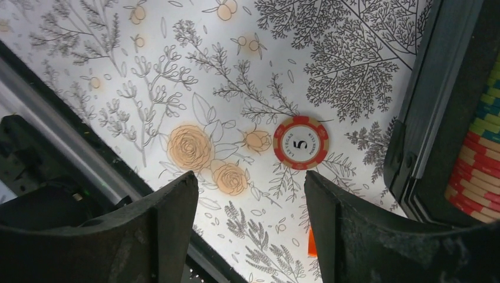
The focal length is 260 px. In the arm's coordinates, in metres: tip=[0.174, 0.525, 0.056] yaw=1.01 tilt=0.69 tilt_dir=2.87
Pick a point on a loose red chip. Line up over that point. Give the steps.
Loose red chip: pixel (301, 142)
Where the gripper would land: (265, 155)
Gap right in the image ≈ 0.026 m
Gap up in the image ≈ 0.012 m
Image right, in the arm's axes = (cos(yaw), sin(yaw)) = (cos(1.01), sin(1.01)) = (0.532, 0.847)
Image up, in the arm's axes = (-sin(yaw), cos(yaw)) = (-0.847, 0.532)
Move = gap right × image right + gap up × image up = 0.026 × (0.532, 0.847) + 0.012 × (-0.847, 0.532) = (0.004, 0.028) m
Goal = tip + move = (0.174, 0.525) + (0.004, 0.028) = (0.178, 0.553) m
Distance to move = √(0.004² + 0.028²) = 0.028 m
Lined up before moving (within 0.02 m)? 0.028 ≥ 0.02, so no
